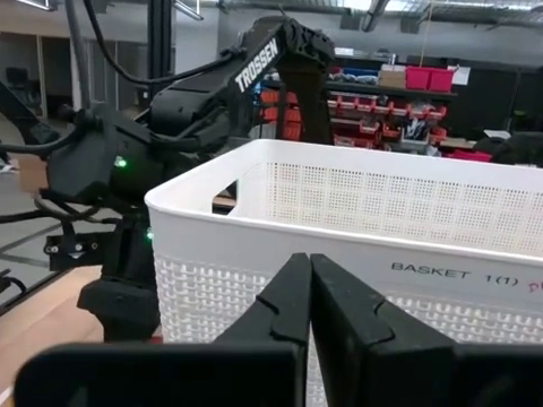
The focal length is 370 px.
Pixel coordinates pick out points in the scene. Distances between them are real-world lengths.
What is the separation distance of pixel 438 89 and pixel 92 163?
77.45 inches

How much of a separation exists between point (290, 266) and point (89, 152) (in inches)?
9.08

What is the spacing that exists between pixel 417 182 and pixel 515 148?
2.464 metres

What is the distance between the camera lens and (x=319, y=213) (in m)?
0.416

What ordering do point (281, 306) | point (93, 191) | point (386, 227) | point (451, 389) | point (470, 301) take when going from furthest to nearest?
1. point (386, 227)
2. point (93, 191)
3. point (470, 301)
4. point (281, 306)
5. point (451, 389)

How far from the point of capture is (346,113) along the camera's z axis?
2034mm

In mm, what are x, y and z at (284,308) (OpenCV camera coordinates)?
(2, 20, 69)

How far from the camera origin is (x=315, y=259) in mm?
97

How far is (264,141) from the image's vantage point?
40.3 centimetres

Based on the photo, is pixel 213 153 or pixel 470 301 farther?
pixel 213 153

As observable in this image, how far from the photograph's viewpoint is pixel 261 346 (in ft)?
0.116

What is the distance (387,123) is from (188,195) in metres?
1.924

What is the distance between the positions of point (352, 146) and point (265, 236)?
2001 mm

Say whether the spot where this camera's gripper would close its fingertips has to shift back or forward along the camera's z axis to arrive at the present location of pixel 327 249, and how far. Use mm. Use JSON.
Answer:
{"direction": "forward", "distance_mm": 43}

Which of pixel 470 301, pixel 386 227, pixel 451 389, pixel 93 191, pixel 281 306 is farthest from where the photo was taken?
pixel 386 227

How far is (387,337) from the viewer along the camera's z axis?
0.058 metres

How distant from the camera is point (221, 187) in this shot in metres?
0.279

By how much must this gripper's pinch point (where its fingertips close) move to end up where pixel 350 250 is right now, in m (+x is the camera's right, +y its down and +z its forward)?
(0.022, 0.000, 0.041)

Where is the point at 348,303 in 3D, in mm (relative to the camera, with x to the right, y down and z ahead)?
(15, 19, 71)

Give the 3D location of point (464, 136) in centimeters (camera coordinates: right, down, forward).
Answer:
(181.4, -63.3, 342.8)

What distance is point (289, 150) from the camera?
15.99 inches

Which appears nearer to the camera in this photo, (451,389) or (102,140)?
(451,389)

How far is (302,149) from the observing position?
0.404m

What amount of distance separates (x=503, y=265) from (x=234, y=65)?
32.5cm

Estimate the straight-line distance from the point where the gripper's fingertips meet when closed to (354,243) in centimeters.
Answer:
4.6

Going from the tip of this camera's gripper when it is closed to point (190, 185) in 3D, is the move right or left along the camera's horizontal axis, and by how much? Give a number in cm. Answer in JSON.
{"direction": "left", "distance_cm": 5.9}

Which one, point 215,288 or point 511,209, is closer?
point 215,288
